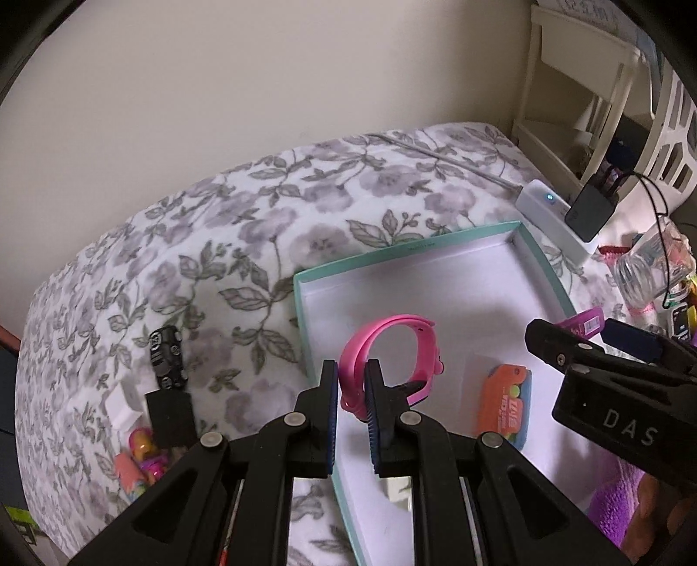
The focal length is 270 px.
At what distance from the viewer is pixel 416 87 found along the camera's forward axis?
31.8 centimetres

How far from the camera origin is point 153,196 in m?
0.362

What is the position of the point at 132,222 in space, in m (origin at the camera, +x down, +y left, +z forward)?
(-0.141, 0.396, 0.360)

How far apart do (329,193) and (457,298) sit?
19.4 cm

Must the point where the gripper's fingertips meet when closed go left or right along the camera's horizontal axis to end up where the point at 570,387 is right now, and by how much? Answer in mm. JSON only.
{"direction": "right", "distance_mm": 73}

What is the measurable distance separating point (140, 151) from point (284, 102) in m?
0.255

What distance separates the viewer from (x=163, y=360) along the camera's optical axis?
0.207 metres

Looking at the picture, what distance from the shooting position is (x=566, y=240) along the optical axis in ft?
0.737

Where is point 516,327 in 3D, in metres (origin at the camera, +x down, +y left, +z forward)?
(0.026, -0.153, 0.206)

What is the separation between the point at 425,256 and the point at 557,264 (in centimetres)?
16.3

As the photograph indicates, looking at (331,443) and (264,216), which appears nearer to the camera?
(331,443)

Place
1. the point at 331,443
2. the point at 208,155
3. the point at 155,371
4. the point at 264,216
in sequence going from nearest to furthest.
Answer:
the point at 331,443 < the point at 155,371 < the point at 264,216 < the point at 208,155

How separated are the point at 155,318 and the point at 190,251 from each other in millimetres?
96

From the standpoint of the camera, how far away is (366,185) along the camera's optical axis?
1.000 feet

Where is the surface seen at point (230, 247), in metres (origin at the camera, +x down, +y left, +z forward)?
(-0.059, 0.136, 0.288)

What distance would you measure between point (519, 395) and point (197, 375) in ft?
0.925

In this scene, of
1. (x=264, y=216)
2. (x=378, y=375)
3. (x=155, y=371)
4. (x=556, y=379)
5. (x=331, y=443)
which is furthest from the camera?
(x=264, y=216)

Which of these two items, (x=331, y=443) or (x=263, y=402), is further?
(x=263, y=402)

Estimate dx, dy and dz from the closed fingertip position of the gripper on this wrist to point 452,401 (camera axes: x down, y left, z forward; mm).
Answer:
(46, -83, 57)

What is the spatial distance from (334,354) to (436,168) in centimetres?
27.2

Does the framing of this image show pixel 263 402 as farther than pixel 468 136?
No

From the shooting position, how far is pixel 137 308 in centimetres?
27.0

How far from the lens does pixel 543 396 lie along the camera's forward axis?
0.570 feet

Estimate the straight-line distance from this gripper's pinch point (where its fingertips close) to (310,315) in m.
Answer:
0.109

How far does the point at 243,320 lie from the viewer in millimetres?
244

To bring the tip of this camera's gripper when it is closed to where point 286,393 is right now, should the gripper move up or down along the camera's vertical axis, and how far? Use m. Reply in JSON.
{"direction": "down", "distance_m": 0.044}

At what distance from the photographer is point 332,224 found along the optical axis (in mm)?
284
